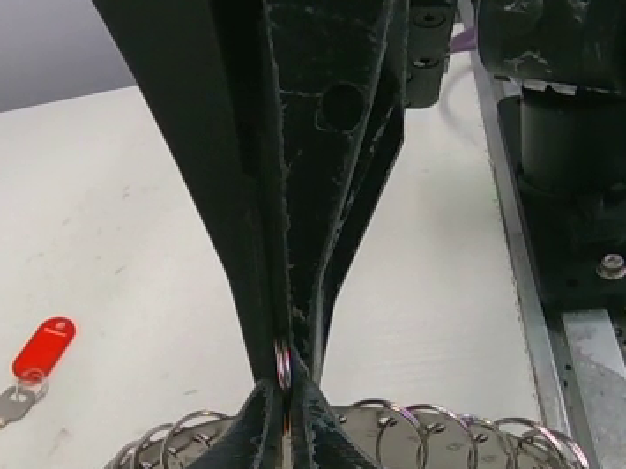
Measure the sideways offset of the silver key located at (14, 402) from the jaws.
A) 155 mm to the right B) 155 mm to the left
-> B) 155 mm to the left
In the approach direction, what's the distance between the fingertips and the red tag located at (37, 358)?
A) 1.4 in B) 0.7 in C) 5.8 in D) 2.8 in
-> C) 5.8 in
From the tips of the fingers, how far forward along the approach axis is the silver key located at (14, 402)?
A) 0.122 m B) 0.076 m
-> A) 0.122 m
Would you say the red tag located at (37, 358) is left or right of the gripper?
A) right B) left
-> B) left
